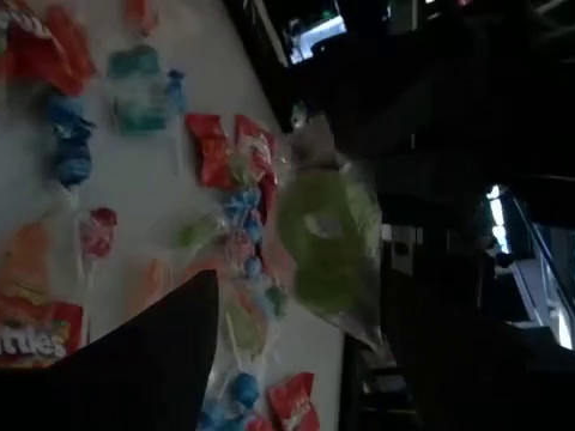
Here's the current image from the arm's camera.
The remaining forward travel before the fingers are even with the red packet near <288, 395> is 20.9cm.
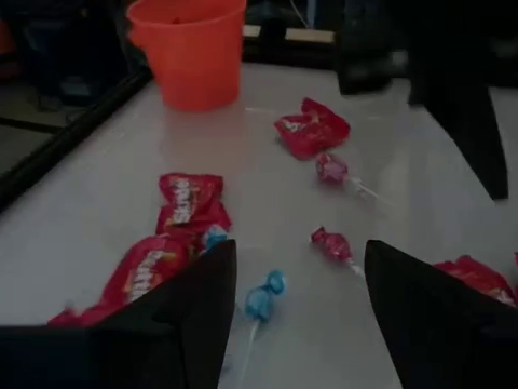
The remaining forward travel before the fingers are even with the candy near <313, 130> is 30.8cm.
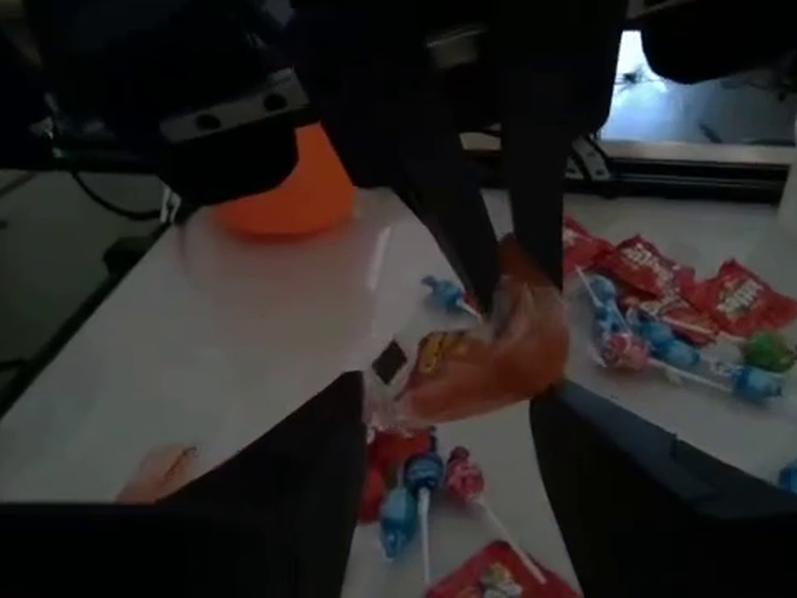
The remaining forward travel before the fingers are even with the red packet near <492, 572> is 9.9cm.
